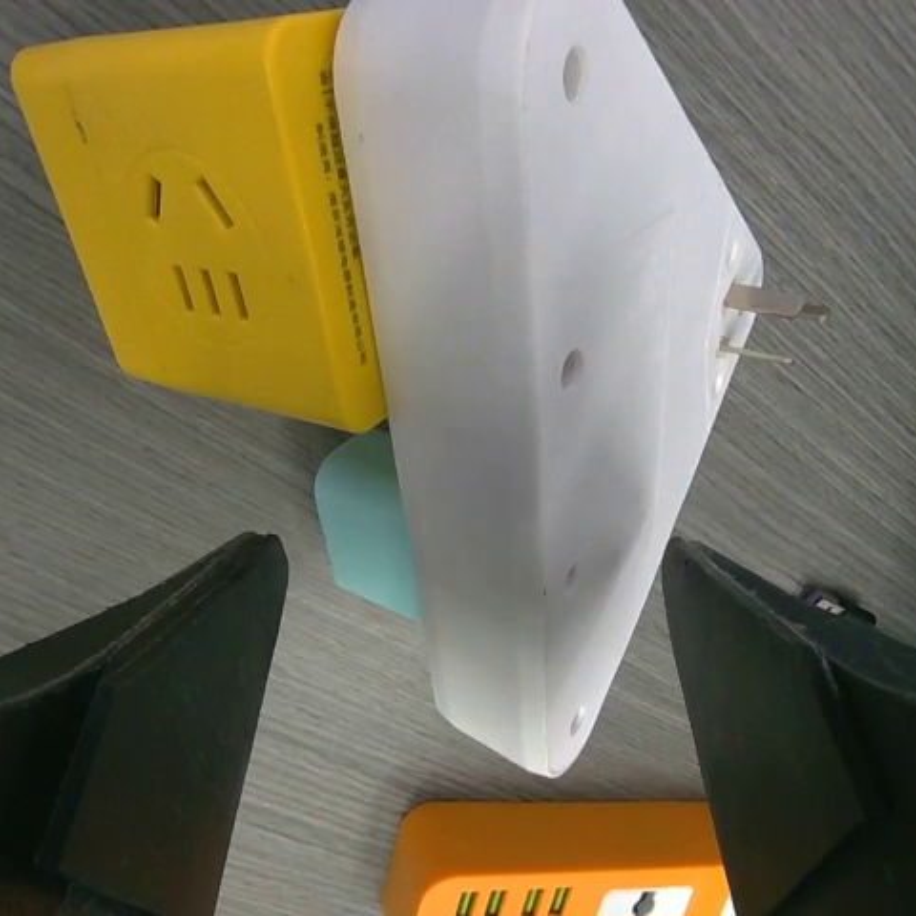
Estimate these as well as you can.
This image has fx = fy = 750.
the orange socket strip L-R distance from jaws (meters)	left by 0.003
